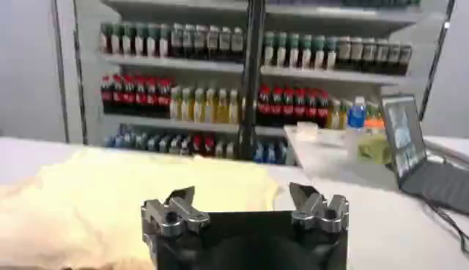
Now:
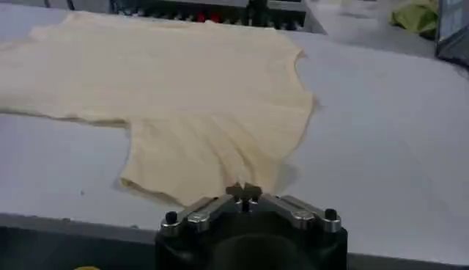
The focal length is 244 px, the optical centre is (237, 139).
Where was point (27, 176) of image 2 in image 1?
out of view
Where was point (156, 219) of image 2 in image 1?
out of view
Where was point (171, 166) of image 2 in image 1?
out of view
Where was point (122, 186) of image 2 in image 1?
out of view
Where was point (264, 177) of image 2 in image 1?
out of view
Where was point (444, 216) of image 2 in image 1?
out of view
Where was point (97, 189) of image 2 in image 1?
out of view
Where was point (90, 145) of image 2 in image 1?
out of view
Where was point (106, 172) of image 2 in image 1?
out of view
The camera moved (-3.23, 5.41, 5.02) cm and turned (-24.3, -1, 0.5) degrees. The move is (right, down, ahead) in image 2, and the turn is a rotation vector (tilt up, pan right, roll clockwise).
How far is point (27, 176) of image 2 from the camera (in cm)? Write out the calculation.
In image 1: out of view, so can't triangulate
Estimated depth ≈ 23.0 cm
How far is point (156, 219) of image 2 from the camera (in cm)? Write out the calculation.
In image 1: out of view, so can't triangulate
Estimated depth ≈ 20.5 cm
